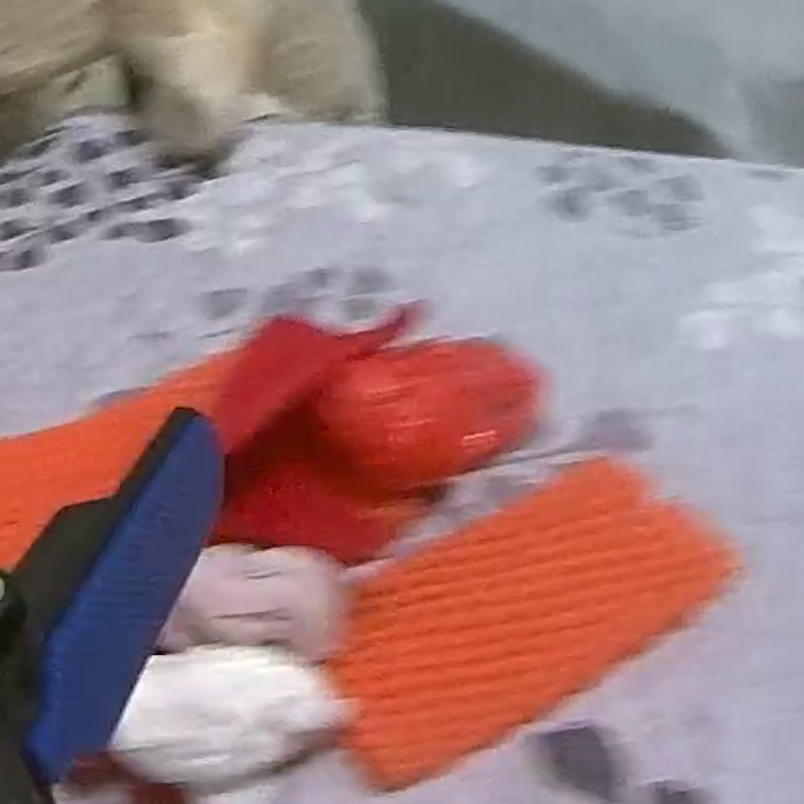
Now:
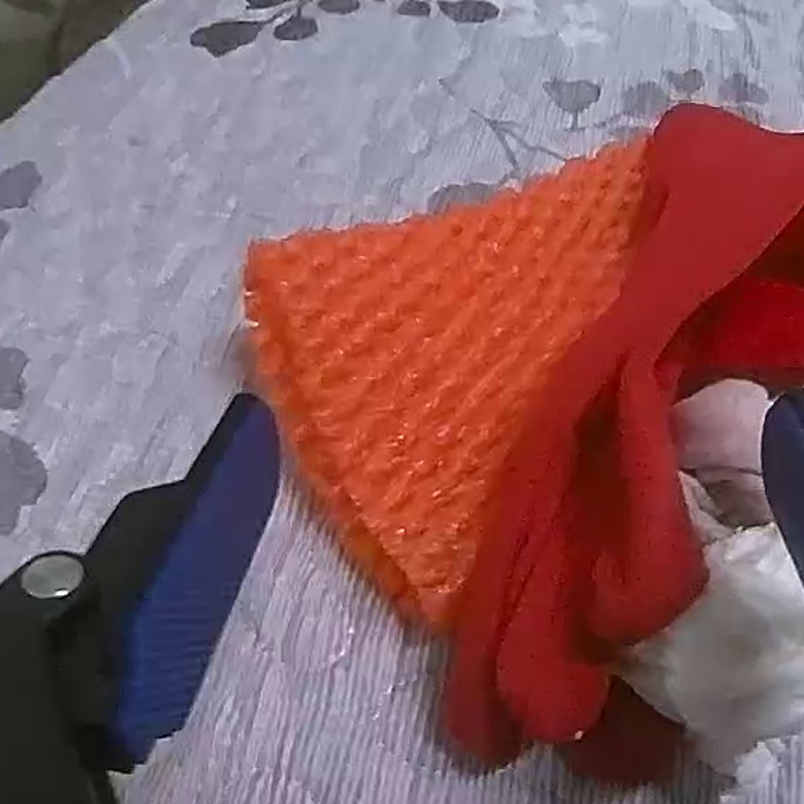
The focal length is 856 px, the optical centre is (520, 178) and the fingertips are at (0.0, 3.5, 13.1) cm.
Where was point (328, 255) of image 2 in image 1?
[7, 454]
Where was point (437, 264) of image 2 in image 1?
[90, 454]
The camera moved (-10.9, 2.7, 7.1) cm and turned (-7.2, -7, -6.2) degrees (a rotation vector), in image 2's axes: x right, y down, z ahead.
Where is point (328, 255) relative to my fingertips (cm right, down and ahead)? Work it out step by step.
Same point in image 1: (7, 454)
Lens distortion: too large to triangulate
Estimated depth: about 18.6 cm
Right of the camera = (x - centre x) * depth / focal length = (328 - 520) * 18.6 / 856 = -4.2 cm
Down from the camera = (y - centre y) * depth / focal length = (255 - 178) * 18.6 / 856 = 1.7 cm
Offset = (right, down, depth) - fingertips = (-4.2, 1.7, 18.6) - (0.0, 3.5, 13.1) = (-4.2, -1.8, 5.5) cm
Between the fingers? no
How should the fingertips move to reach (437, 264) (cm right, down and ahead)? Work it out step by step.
Same point in image 1: (90, 454)
Lens distortion: too large to triangulate
Estimated depth: about 19.6 cm
Right of the camera = (x - centre x) * depth / focal length = (437 - 520) * 19.6 / 856 = -1.9 cm
Down from the camera = (y - centre y) * depth / focal length = (264 - 178) * 19.6 / 856 = 2.0 cm
Offset = (right, down, depth) - fingertips = (-1.9, 2.0, 19.6) - (0.0, 3.5, 13.1) = (-1.9, -1.5, 6.5) cm
Between the fingers? no
